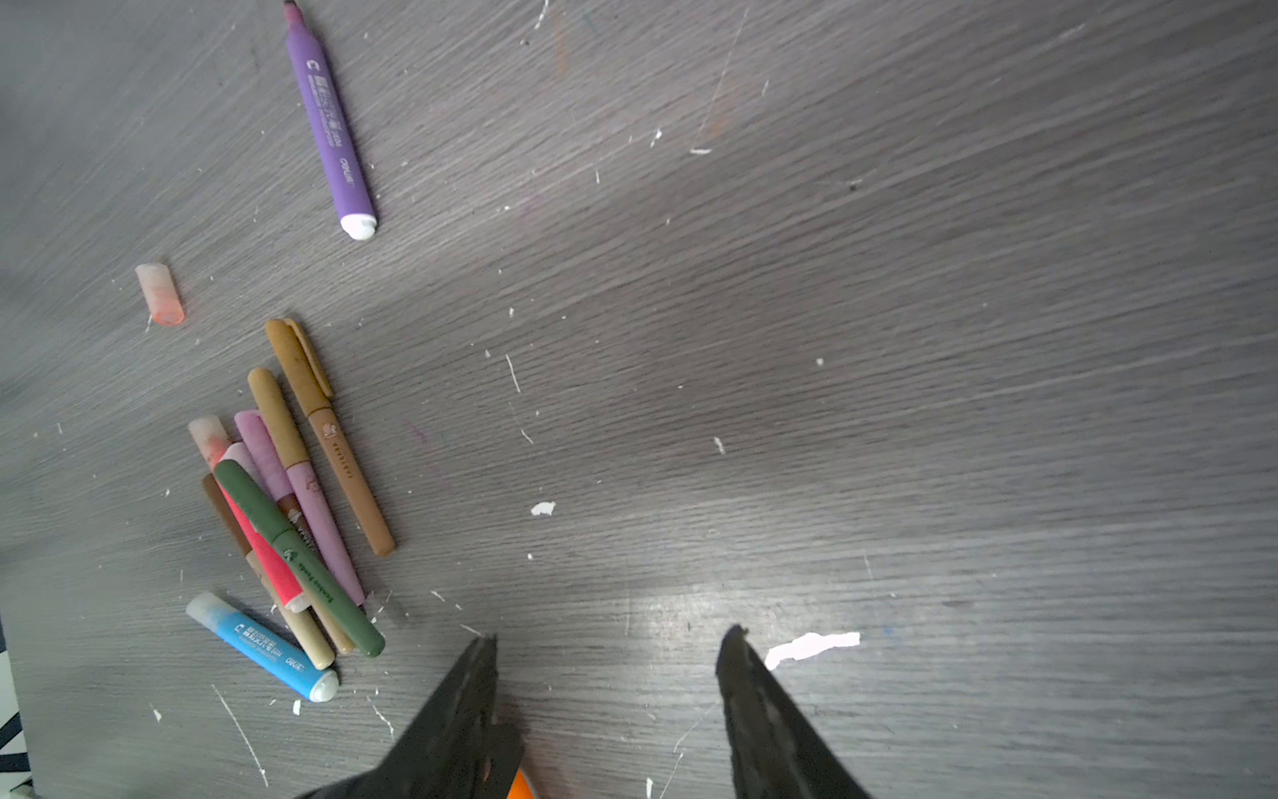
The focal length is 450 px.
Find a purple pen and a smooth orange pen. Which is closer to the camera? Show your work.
Purple pen: at (330, 128), depth ≈ 21.4 cm
Smooth orange pen: at (308, 381), depth ≈ 24.0 cm
Compare the depths: 21.4 < 24.0
Closer: purple pen
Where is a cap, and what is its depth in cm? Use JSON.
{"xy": [153, 273], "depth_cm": 29.2}
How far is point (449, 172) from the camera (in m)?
0.203
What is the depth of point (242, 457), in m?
0.266
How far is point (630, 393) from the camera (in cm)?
17.6
